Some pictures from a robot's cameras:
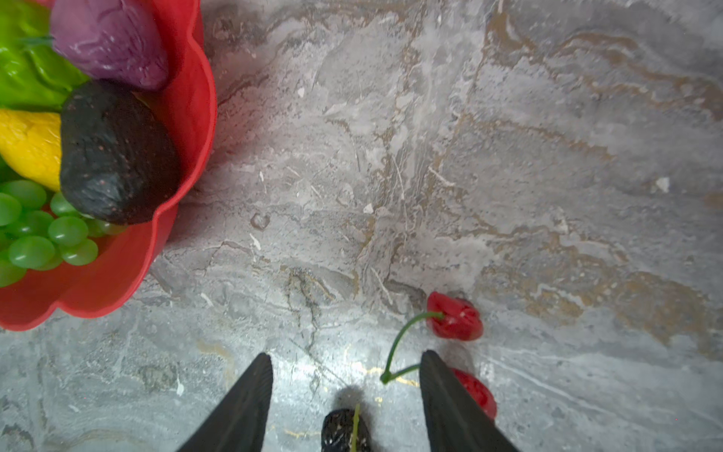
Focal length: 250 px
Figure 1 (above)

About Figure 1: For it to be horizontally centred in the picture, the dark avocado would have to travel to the right.
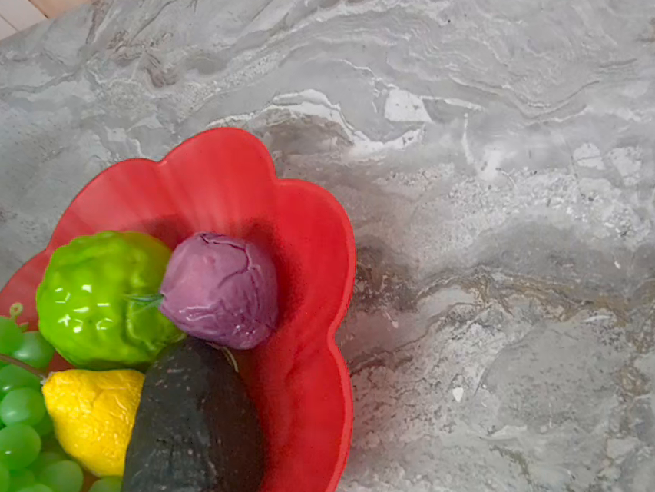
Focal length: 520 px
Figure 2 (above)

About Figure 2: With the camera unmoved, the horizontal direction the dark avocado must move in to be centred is right.
